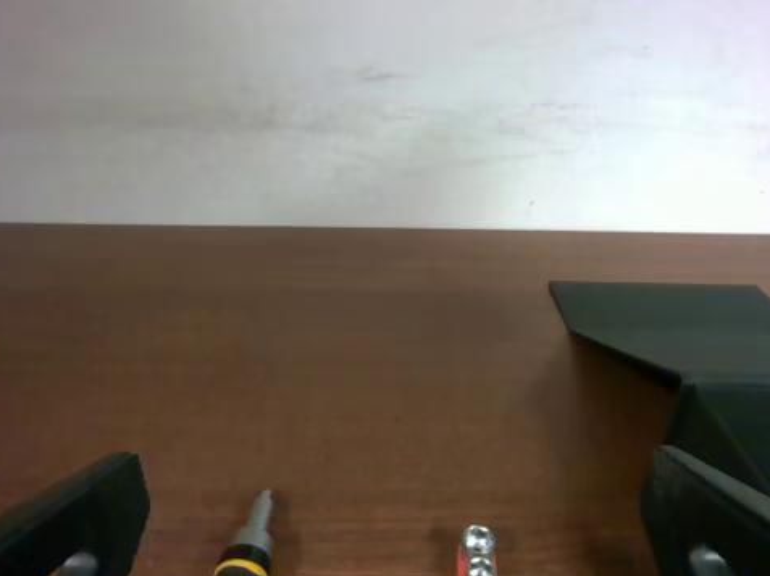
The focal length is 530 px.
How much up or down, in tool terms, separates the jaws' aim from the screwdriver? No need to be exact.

Down by 14 cm.

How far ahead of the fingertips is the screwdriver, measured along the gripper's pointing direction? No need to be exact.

Around 10 cm.

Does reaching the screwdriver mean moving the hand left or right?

Left.

